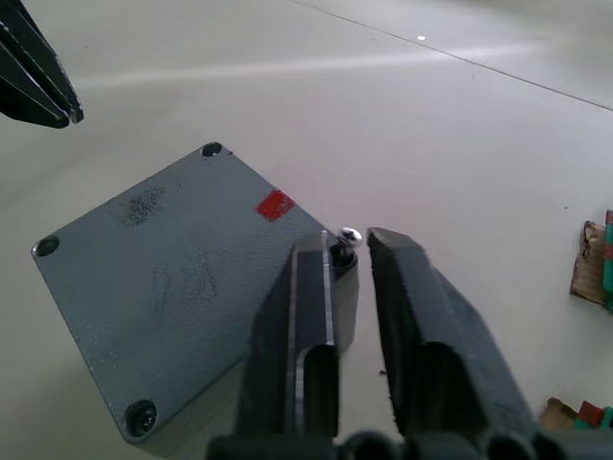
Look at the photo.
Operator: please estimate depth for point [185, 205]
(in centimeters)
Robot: 12.0
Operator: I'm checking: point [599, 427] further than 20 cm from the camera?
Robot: No
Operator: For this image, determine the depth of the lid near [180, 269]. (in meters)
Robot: 0.105
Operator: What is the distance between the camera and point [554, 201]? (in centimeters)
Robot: 16.7
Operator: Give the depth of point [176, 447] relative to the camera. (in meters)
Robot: 0.094
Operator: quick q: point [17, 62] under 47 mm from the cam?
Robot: No
